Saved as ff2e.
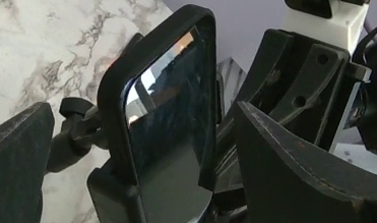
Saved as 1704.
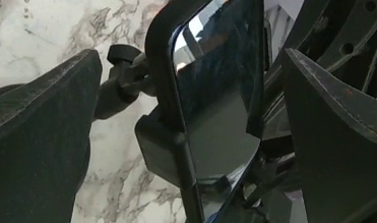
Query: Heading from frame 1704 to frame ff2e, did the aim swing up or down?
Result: up
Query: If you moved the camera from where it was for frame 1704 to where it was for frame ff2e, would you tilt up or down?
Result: up
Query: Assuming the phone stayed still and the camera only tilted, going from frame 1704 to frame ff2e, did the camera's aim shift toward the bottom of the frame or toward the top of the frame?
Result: toward the top of the frame
